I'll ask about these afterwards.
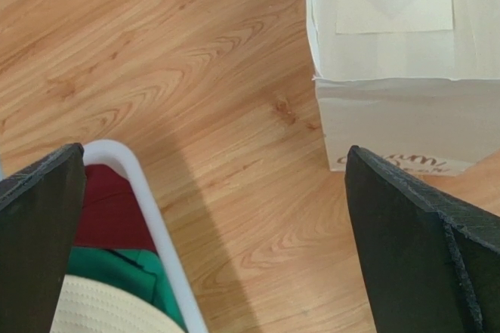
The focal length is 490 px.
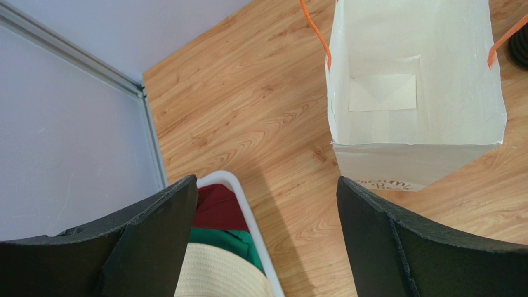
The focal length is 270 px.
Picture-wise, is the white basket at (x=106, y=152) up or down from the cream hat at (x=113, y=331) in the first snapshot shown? up
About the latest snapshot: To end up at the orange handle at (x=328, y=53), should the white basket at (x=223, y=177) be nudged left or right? right
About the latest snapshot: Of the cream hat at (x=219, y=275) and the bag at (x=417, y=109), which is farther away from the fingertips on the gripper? the bag
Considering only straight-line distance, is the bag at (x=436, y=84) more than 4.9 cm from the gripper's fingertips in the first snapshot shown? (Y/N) Y
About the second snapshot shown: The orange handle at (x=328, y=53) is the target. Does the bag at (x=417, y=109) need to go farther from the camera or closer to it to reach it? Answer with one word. closer
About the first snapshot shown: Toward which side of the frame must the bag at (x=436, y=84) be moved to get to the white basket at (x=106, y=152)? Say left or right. left
